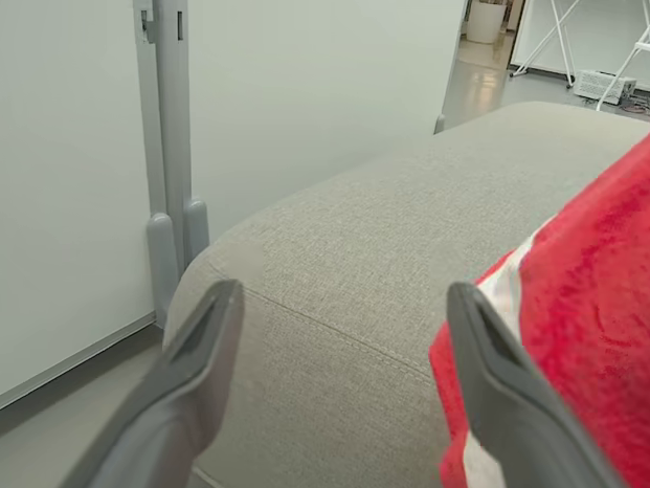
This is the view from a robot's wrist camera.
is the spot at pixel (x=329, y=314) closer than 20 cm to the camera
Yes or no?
No.
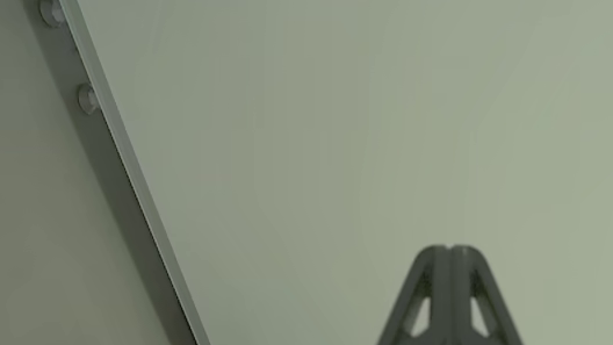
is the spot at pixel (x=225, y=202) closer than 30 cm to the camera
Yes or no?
No.
